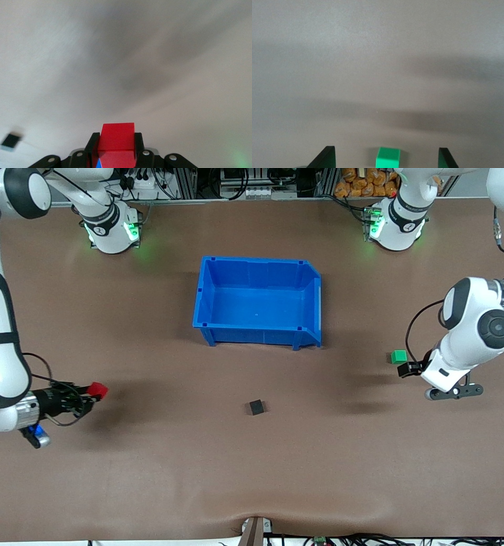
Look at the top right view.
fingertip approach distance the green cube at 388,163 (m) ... 0.097
